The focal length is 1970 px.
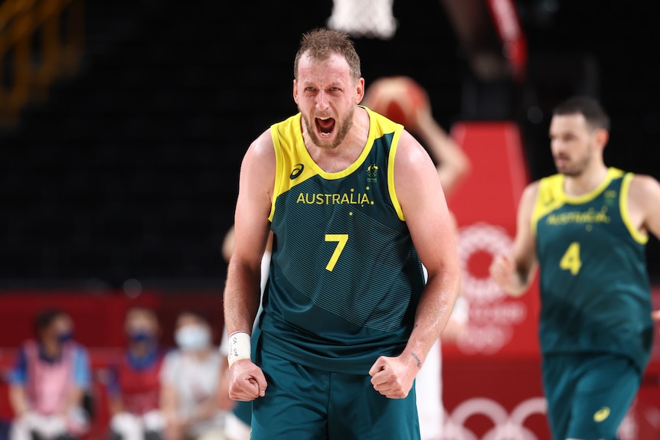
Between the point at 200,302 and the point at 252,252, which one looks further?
the point at 200,302

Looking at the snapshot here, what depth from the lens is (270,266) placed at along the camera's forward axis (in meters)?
7.79

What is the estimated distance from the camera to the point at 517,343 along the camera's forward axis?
19.0 metres

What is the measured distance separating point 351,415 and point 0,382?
47.2ft

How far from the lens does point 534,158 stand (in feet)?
98.1

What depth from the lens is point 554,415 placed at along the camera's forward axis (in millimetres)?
11578

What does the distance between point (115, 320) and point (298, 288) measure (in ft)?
51.1

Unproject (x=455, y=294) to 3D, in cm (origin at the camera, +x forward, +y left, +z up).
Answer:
(728, -47, -28)

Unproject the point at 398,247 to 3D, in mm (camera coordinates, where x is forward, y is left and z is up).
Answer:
(7316, -255, -103)

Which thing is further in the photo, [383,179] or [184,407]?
[184,407]

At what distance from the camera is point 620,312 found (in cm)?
1139

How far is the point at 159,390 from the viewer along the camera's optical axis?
819 inches

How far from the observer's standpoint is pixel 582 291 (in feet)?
38.0

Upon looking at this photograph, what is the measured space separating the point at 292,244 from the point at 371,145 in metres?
0.48

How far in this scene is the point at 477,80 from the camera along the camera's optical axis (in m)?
21.2

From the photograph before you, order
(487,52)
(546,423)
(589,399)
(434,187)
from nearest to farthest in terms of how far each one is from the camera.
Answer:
(434,187) → (589,399) → (546,423) → (487,52)

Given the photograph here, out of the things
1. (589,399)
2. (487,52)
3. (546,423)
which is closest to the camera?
(589,399)

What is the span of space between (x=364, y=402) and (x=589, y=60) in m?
14.4

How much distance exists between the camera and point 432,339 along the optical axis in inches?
280

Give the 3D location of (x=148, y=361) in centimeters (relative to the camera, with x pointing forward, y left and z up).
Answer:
(2086, 193, -150)

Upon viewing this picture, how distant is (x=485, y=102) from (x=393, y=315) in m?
14.1

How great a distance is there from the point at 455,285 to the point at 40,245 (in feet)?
75.4

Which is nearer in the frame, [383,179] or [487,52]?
[383,179]
